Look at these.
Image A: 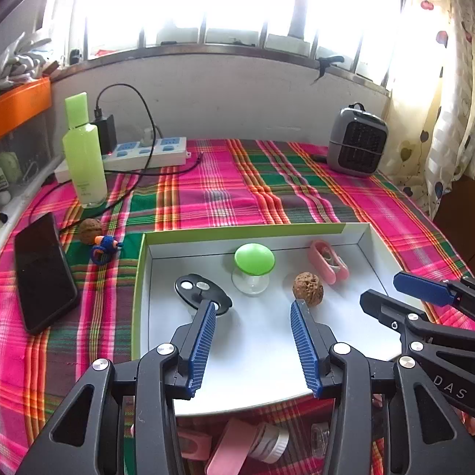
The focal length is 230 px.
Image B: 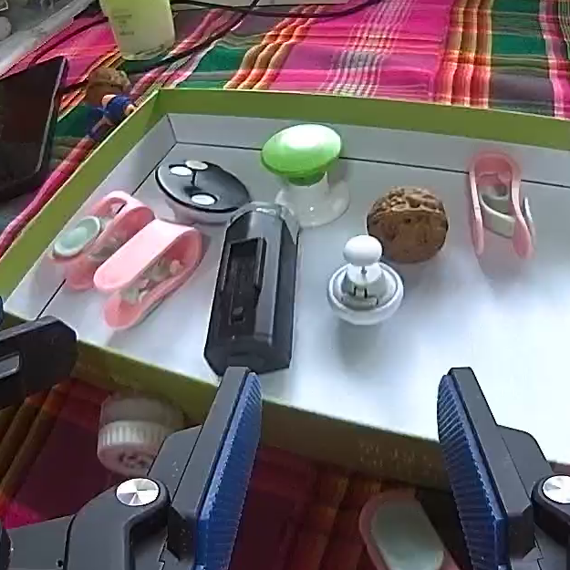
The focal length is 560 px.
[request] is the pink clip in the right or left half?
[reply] left
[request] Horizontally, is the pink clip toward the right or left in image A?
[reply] right
